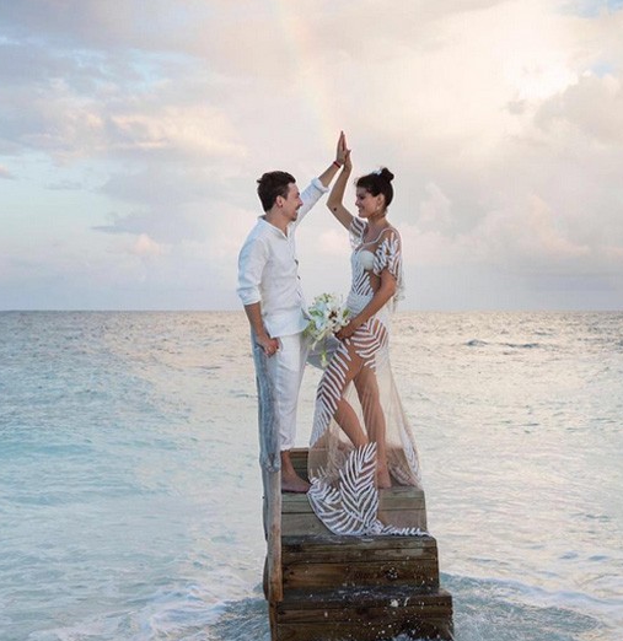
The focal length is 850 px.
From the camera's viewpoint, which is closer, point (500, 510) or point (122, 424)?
point (500, 510)

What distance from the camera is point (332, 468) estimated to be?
606cm

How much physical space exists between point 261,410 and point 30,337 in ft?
175

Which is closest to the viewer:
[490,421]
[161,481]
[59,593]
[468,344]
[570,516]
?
[59,593]

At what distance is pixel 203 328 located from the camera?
250 ft

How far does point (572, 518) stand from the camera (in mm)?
10808

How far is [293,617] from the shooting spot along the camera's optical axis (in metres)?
5.41

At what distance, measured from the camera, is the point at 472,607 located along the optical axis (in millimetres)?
7651

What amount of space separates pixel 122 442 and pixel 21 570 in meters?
7.66

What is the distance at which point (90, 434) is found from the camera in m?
17.4

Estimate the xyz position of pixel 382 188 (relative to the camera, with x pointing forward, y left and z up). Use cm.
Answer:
(599, -50, 94)

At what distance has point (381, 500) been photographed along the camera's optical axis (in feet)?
19.4

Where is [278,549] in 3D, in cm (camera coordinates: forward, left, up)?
(549, 21, -147)

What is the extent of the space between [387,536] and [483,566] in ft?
11.6

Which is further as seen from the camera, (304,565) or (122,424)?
(122,424)

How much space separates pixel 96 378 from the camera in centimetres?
2840

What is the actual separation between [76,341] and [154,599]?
45.2 m

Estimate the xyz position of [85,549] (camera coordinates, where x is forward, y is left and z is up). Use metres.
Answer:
(9.63, 2.56, -2.60)

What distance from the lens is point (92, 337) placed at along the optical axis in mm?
58225

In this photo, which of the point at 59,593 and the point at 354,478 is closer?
the point at 354,478

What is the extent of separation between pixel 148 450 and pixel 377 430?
10.4 metres

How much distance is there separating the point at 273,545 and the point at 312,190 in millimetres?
2619

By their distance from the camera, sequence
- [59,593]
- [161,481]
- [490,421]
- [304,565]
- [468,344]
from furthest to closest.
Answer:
1. [468,344]
2. [490,421]
3. [161,481]
4. [59,593]
5. [304,565]
